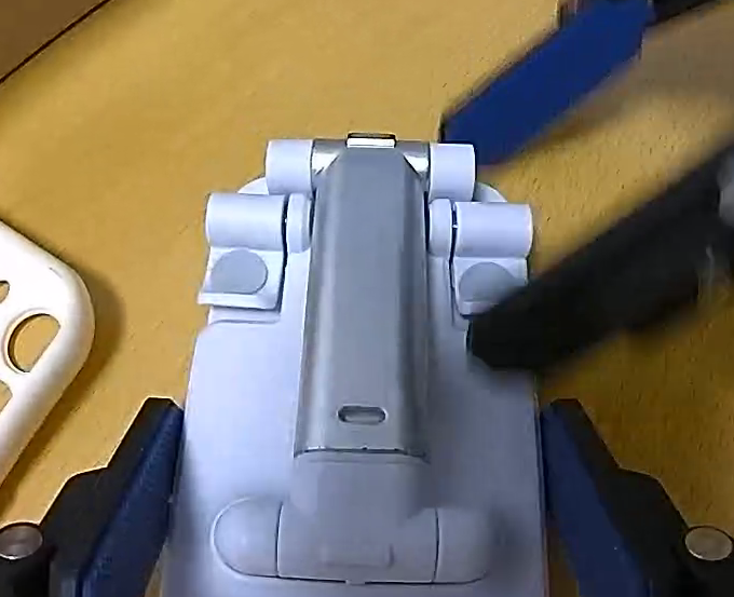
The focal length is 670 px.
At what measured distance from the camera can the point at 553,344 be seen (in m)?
0.11

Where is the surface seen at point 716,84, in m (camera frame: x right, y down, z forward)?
(0.116, -0.068, 0.189)

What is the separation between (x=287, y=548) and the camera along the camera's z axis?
9.8cm

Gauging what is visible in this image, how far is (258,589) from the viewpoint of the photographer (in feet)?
0.33

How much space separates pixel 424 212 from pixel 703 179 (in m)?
0.06

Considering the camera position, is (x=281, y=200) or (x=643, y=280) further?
(x=281, y=200)

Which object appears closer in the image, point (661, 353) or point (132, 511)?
point (132, 511)

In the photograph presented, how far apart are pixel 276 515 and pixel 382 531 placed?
0.055ft

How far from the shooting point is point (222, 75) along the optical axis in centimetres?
18.6

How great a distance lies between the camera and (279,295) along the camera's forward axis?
131 mm

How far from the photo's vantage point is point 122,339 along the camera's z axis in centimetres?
14.1

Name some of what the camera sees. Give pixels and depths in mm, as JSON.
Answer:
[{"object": "stand", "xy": [358, 464], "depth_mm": 101}]

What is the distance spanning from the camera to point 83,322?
0.14m

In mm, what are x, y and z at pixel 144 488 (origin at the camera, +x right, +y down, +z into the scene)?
(-34, 30, 97)

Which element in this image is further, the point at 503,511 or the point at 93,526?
the point at 503,511

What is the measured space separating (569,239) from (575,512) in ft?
0.26

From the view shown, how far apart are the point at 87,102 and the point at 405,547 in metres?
0.15

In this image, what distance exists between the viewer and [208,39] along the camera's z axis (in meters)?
0.20
